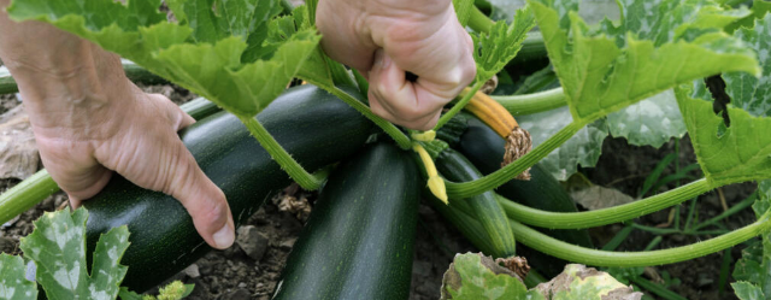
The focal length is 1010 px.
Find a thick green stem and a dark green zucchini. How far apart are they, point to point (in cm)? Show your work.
Thick green stem: at (605, 212), depth ≈ 81.5 cm
Dark green zucchini: at (231, 172), depth ≈ 82.3 cm
Offset across the image ≈ 30.3 cm
Depth offset = 82.3 - 81.5 = 0.8 cm
Total distance = sqrt(offset across the image^2 + depth offset^2) = sqrt(30.3^2 + 0.8^2) = 30.3 cm
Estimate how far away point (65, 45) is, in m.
0.69
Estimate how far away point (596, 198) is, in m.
1.05
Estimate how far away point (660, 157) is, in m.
1.12
